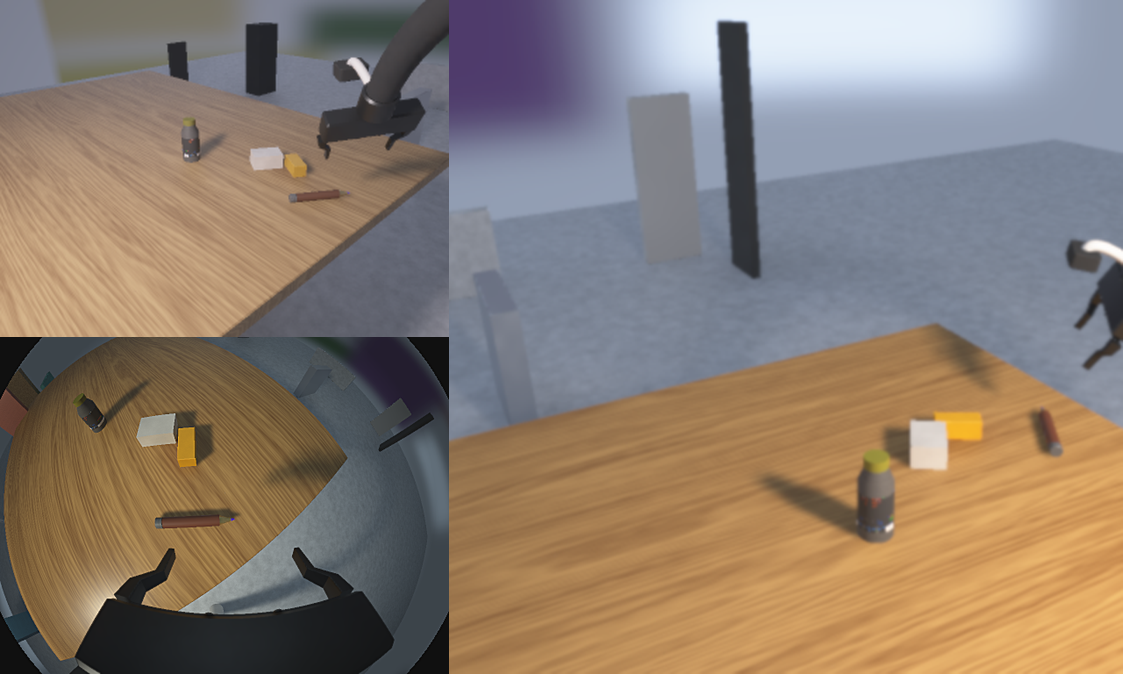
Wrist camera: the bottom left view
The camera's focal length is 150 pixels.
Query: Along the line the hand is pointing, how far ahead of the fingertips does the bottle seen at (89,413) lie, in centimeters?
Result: roughly 15 centimeters
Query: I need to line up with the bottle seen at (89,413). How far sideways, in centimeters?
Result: 30 centimeters to the left
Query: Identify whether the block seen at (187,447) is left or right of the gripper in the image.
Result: left
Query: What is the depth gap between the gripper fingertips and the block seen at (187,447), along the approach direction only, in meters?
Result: roughly 0.15 meters
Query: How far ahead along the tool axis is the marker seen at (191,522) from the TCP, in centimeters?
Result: roughly 10 centimeters
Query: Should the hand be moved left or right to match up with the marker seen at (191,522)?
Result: left
